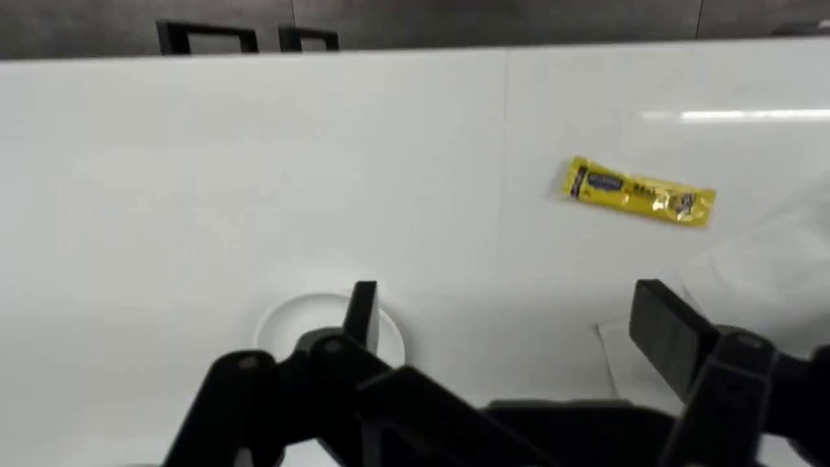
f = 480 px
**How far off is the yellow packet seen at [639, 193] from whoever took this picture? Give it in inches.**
Approximately 13 in.

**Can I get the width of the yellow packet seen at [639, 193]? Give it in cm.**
My estimate is 3 cm.

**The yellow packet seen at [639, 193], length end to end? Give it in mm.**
I make the yellow packet seen at [639, 193] about 109 mm.

